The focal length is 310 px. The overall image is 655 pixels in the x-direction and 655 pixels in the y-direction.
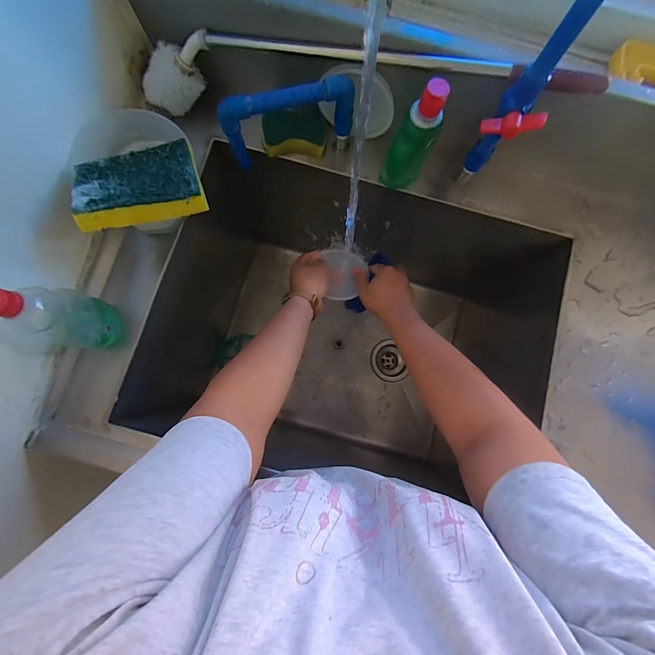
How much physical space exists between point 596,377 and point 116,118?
0.799m

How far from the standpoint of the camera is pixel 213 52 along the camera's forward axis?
17.65 inches

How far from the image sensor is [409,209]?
886mm

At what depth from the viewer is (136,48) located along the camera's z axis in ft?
1.522

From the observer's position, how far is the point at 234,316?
2.752 feet

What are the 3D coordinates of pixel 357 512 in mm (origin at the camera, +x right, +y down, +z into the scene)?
(27, 164, 273)

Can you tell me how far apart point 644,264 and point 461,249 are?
0.405 meters

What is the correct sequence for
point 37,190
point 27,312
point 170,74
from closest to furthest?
point 27,312 < point 37,190 < point 170,74

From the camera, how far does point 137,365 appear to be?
18.19 inches

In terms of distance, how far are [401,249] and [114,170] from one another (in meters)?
0.750

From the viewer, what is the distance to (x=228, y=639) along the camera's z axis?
132mm

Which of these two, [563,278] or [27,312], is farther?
[563,278]

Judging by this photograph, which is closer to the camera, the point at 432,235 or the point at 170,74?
the point at 170,74

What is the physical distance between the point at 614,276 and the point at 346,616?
0.600 metres

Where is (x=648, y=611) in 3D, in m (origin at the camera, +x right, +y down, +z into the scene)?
(0.161, 0.143, 0.156)

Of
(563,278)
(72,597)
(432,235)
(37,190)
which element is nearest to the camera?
(72,597)

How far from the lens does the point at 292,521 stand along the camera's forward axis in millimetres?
203

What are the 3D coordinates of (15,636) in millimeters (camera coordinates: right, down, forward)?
(-120, 119, 119)

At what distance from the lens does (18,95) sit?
12.96 inches

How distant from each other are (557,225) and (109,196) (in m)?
0.650

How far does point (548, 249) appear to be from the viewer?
53.1 cm

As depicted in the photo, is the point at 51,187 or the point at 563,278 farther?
the point at 563,278

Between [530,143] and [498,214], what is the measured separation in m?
0.118
